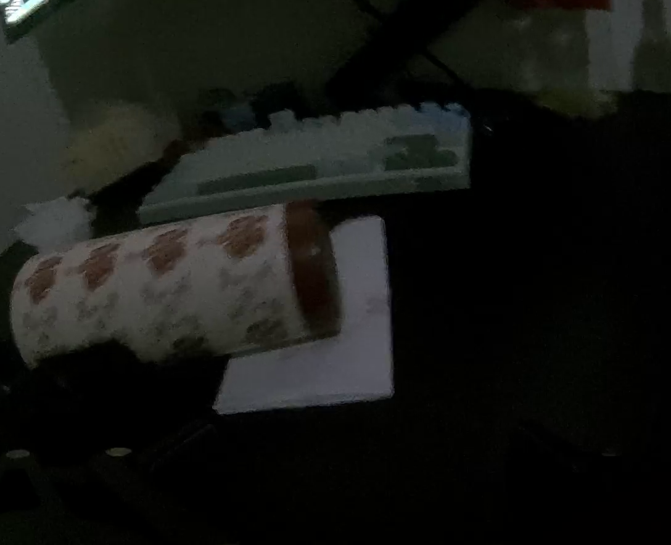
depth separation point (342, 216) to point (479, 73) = 8 in
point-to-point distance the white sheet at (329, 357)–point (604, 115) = 16 in
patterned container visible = yep
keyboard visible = yep
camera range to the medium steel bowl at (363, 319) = not found
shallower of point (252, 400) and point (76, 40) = point (252, 400)
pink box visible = nope
